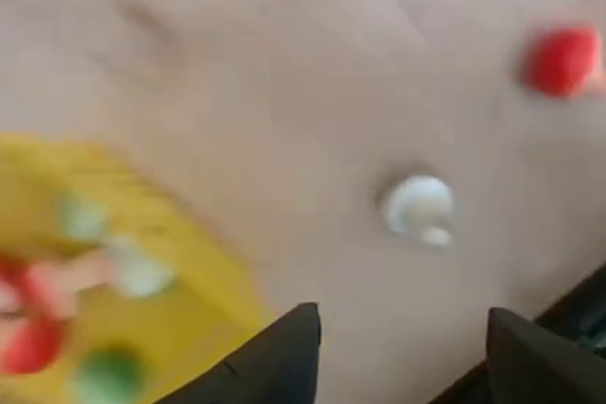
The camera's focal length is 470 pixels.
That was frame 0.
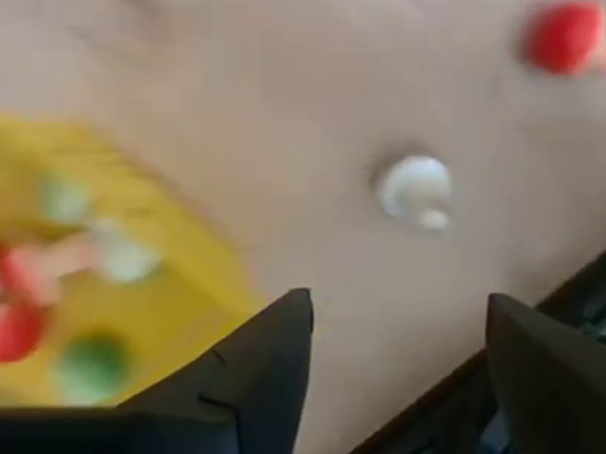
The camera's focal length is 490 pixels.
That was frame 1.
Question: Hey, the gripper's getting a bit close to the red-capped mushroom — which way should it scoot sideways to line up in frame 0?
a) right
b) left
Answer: a

